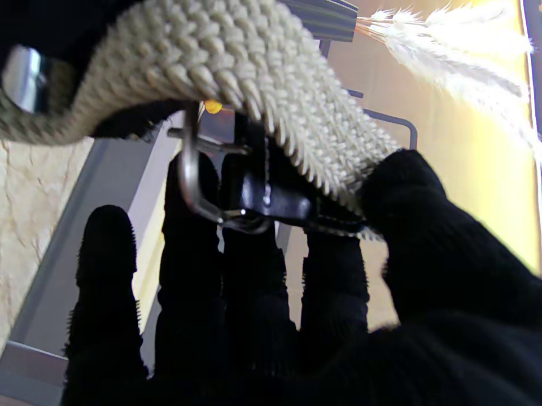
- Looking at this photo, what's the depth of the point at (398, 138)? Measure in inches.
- ~18.2 in
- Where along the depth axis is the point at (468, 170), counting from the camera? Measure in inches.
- ~17.9 in
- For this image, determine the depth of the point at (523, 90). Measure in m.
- ~0.505 m
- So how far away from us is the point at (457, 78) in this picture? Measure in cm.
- ~50.2 cm
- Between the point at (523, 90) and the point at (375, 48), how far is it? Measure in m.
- ~0.235 m
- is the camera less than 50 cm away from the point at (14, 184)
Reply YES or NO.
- YES
